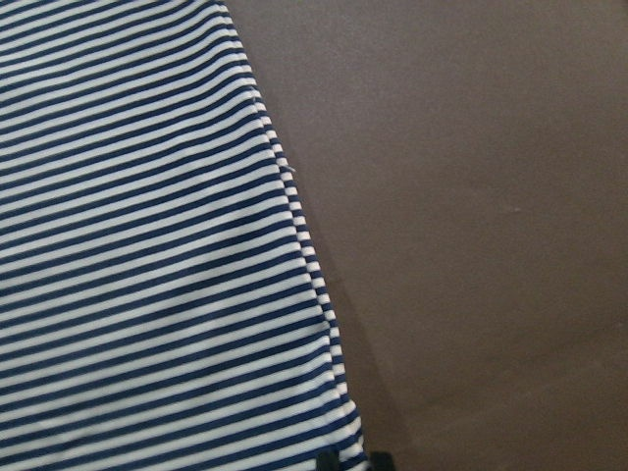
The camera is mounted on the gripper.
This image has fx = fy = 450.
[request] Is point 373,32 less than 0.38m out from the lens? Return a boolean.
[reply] true
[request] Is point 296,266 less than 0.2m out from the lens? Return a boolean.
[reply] true
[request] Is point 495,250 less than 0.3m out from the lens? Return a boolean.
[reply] true
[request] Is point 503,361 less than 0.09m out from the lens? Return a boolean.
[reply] false
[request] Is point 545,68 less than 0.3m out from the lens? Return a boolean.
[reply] true
